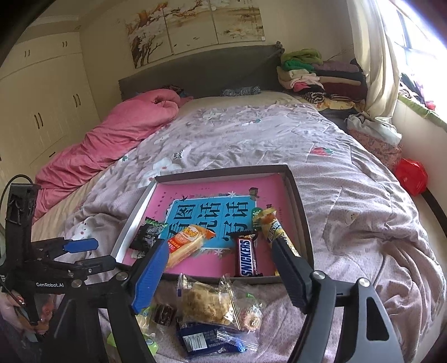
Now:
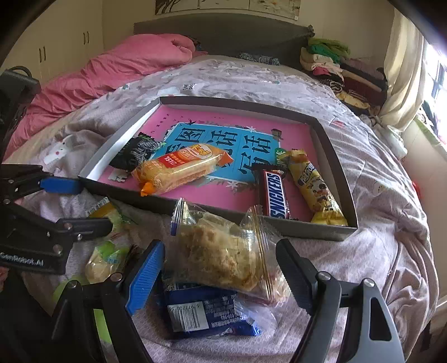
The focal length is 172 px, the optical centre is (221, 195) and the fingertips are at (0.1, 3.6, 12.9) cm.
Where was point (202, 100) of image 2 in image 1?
[189, 174]
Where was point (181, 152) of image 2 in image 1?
[177, 237]
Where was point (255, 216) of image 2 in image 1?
[226, 280]
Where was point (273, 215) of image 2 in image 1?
[243, 273]
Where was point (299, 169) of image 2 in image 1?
[267, 229]
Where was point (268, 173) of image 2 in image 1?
[241, 240]
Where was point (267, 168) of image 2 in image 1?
[241, 235]
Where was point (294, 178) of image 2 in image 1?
[265, 236]
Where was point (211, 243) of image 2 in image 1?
[199, 300]
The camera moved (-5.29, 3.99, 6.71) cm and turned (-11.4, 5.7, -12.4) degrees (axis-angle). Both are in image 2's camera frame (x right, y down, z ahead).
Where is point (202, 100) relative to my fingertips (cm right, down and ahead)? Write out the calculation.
In image 1: (189, 174)
Lens distortion: too large to triangulate
Depth ≈ 27.9 cm
Right of the camera ≈ -3.6 cm
Down from the camera ≈ -17.5 cm
Offset = (right, down, depth) - fingertips = (-3.6, -17.5, 27.9) - (0.1, 3.6, 12.9) = (-3.7, -21.1, 15.0) cm
Between the fingers? no
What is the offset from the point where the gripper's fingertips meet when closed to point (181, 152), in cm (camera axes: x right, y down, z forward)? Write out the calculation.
In image 1: (177, 237)
Lens distortion: too large to triangulate
Depth ≈ 16.7 cm
Right of the camera ≈ -4.1 cm
Down from the camera ≈ -4.3 cm
Offset = (right, down, depth) - fingertips = (-4.1, -4.3, 16.7) - (0.1, 3.6, 12.9) = (-4.2, -7.9, 3.8) cm
Between the fingers? no
